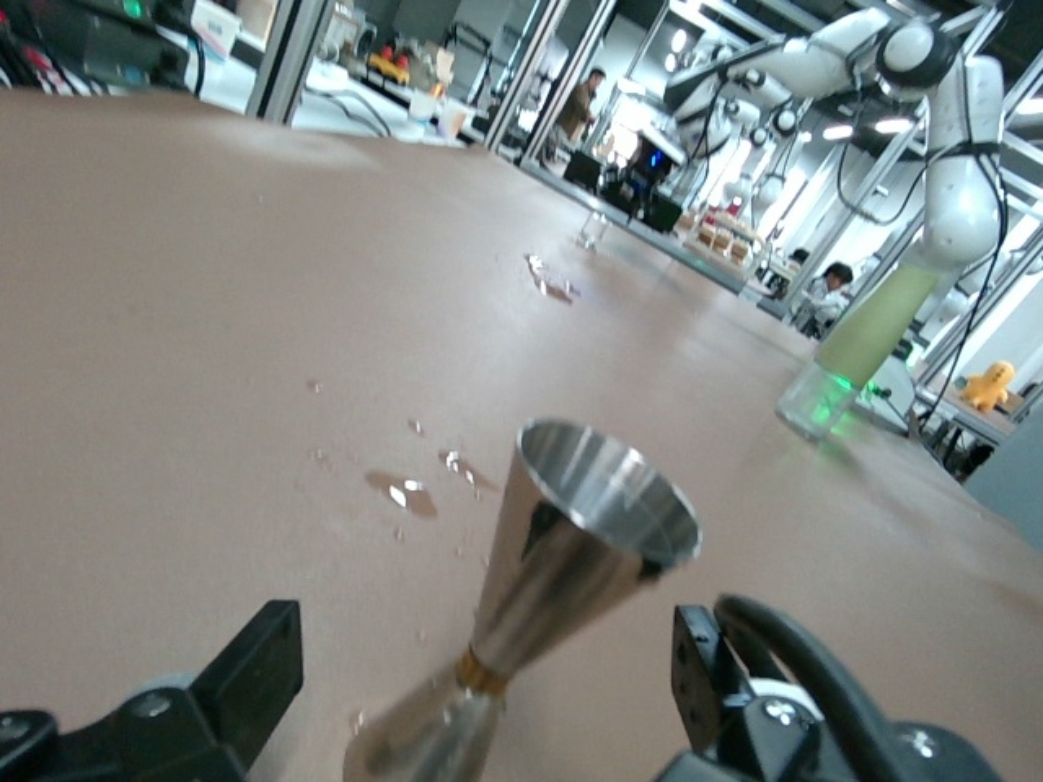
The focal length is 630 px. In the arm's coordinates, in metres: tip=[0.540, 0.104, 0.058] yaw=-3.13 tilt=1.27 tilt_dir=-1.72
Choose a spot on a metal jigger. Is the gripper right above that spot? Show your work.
Metal jigger: pixel (607, 541)
Spot straight below the gripper: (472, 659)
Error right in the image ≈ 0.002 m
Error up in the image ≈ -0.024 m, ignoring height (the point only appears above the landing spot because of the viewpoint)
Image right, in the arm's axes = (cos(yaw), sin(yaw)) = (cos(-3.13), sin(-3.13)) = (-1.000, -0.012)
Image up, in the arm's axes = (-sin(yaw), cos(yaw)) = (0.012, -1.000)
Move = error right × image right + error up × image up = 0.002 × (-1.000, -0.012) + (-0.024) × (0.012, -1.000) = (-0.002, 0.024) m
Target = tip + move = (0.540, 0.104) + (-0.002, 0.024) = (0.538, 0.128) m
Length of the move = √((-0.002)² + 0.024²) = 0.024 m
Lined up (within 0.02 m)? 0.024 ≥ 0.02, so no
